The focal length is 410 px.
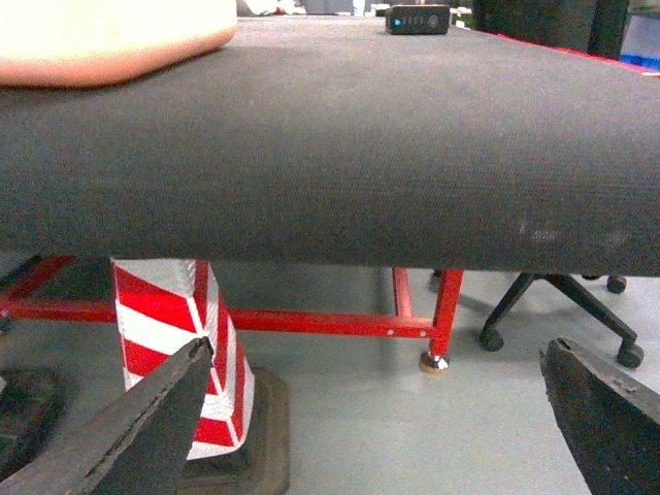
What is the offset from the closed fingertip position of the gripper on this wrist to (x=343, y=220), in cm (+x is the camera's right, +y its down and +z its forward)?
(-0.6, -4.0, 9.0)

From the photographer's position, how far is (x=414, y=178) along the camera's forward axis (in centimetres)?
19.3

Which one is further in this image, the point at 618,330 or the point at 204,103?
the point at 618,330

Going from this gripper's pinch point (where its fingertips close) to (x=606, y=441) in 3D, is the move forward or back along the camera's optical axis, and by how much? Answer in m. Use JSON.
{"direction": "back", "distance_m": 0.022}

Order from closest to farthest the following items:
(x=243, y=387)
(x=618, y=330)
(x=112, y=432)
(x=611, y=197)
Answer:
(x=112, y=432) < (x=611, y=197) < (x=243, y=387) < (x=618, y=330)

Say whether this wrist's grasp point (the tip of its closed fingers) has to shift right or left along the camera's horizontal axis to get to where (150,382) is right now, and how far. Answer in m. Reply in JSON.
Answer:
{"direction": "left", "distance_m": 0.047}

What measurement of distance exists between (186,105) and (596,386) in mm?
221

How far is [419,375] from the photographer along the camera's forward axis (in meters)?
1.154

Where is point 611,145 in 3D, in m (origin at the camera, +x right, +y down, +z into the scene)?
(0.132, -0.054, 0.197)

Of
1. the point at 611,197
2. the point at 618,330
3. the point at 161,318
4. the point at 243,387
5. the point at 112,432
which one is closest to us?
the point at 112,432

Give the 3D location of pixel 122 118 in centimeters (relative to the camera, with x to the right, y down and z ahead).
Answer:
(-10.9, -7.1, 20.8)

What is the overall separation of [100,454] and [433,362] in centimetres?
117.2

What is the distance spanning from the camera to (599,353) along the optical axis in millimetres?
1231

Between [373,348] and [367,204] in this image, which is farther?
[373,348]

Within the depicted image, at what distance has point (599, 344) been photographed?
4.138ft

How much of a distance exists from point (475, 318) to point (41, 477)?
1.409 metres

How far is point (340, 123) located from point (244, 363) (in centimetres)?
81.2

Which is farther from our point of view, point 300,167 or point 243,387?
point 243,387

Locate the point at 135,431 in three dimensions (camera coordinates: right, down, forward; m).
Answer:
(-0.036, 0.031, 0.073)

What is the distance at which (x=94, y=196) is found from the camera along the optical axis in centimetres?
19.3

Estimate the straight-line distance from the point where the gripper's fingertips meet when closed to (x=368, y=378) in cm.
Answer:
109.0

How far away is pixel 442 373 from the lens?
115.8cm

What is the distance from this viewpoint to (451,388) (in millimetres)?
1112

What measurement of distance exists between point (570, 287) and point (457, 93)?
48.62 inches

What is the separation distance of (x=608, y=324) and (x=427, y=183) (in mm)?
1282

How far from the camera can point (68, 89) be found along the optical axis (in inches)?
9.13

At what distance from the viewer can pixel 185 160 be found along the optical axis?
197 millimetres
